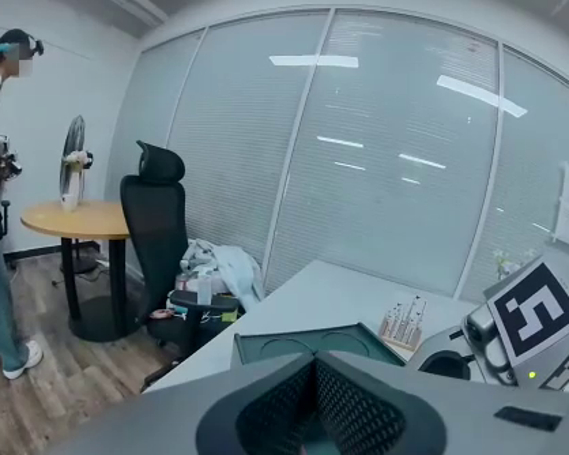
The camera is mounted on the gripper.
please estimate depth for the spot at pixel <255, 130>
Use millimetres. That's 1283 millimetres.
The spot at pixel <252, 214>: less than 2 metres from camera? Yes.
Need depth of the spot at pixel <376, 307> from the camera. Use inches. Somewhere near 24.9 inches.
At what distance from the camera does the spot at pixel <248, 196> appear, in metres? I'd say 1.312 metres.
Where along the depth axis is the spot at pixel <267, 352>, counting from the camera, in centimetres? 26.5 centimetres or so.
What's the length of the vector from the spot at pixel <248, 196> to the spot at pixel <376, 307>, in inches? ~39.0 inches
